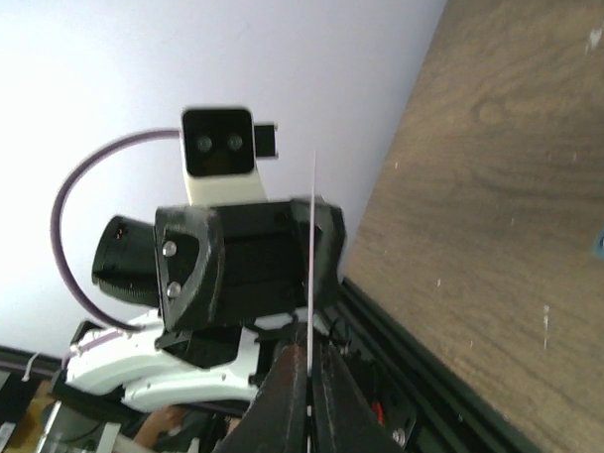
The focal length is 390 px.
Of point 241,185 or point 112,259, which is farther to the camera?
point 112,259

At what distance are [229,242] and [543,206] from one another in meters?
0.275

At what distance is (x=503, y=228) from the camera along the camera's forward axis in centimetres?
36.7

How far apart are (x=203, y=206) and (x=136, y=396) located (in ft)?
1.156

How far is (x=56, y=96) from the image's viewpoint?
24.26 inches

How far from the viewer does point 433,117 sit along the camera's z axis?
571mm

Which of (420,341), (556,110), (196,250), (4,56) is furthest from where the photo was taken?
(4,56)

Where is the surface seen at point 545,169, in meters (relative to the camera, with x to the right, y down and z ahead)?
(0.218, -0.051, 0.342)

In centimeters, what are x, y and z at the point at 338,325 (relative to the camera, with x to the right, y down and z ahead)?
(6.0, 16.2, 63.1)

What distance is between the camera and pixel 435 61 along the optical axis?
0.626 m

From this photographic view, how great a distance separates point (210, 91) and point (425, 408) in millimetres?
575

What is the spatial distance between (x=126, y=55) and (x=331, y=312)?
55.0 centimetres

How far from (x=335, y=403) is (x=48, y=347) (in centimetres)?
79.8

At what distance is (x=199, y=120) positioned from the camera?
22.6 cm

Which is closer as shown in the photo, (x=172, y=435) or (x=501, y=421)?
(x=501, y=421)

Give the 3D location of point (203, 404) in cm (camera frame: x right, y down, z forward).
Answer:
(-18.9, 34.3, 73.6)

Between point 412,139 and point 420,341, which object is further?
point 412,139

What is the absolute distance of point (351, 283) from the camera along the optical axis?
2.129 ft

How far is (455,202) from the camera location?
17.77 inches

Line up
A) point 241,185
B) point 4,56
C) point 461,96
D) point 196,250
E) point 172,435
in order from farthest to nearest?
point 172,435, point 4,56, point 461,96, point 241,185, point 196,250

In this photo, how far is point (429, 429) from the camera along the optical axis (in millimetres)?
369

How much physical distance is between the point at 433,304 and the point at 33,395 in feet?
2.535

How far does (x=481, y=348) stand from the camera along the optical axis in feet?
1.129
